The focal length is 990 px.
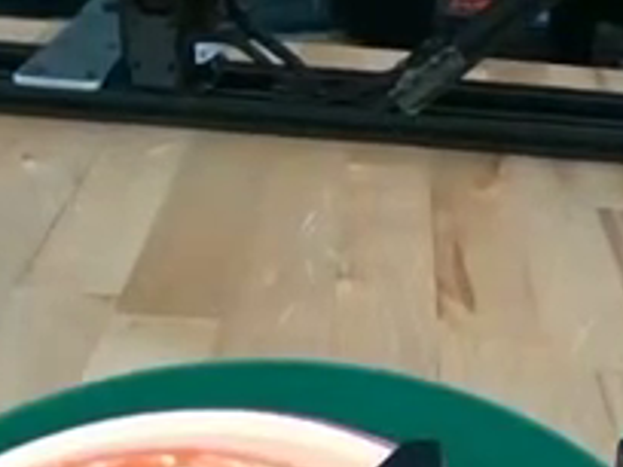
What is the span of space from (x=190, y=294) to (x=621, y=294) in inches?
8.25

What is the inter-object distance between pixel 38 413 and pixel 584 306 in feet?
0.868

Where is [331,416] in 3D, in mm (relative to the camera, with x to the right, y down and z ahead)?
(7, 61, 329)

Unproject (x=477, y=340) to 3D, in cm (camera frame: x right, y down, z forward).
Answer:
(7.6, 4.8, 43.9)

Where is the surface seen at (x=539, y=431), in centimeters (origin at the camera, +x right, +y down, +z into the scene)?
(7.6, 6.6, 31.9)

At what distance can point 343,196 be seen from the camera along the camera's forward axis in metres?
0.557

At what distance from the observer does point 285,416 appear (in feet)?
1.061

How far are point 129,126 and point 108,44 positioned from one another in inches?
3.35

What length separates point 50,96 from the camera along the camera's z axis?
63.0 cm

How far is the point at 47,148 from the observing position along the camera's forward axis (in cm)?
59.5

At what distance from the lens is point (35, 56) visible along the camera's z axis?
25.94 inches

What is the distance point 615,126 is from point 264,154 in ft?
0.735

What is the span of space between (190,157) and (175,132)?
0.037 meters

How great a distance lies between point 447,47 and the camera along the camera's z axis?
2.002 feet

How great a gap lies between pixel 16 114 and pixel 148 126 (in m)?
0.080

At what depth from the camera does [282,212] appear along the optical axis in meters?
0.540

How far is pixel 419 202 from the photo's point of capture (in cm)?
55.4

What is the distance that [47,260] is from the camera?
1.594ft
